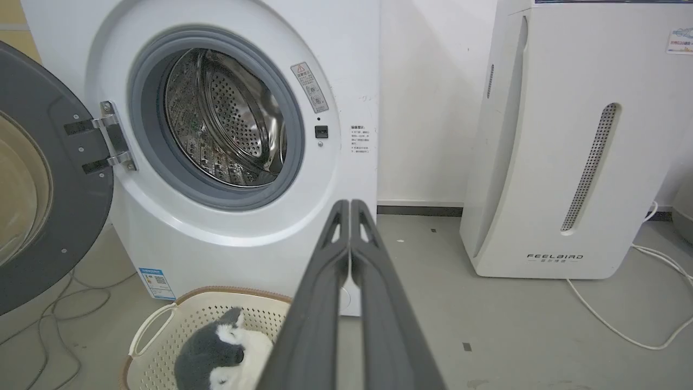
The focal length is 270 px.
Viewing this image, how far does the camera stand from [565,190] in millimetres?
601

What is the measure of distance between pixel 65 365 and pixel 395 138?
109.6 cm

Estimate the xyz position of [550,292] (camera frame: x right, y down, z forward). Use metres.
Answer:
(0.567, 0.279, 0.719)

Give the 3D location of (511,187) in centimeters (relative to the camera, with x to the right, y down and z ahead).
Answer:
(38.6, -1.2, 61.7)

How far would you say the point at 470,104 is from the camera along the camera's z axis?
866 millimetres

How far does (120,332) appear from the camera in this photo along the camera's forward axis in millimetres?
658

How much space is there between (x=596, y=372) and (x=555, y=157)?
1.524 ft

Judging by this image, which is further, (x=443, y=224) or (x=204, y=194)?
(x=443, y=224)

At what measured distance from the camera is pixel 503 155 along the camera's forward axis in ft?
2.06

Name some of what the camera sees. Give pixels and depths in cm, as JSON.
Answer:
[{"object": "door", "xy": [49, 179], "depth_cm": 42.4}]

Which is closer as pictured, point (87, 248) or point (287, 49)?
point (287, 49)

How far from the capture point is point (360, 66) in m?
0.39

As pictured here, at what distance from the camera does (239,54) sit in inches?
16.33

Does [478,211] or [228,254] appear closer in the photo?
[228,254]

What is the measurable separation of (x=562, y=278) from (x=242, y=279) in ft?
2.91

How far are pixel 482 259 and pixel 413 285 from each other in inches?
8.08

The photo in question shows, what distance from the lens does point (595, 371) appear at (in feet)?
1.74

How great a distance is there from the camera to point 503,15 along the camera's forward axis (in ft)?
1.87
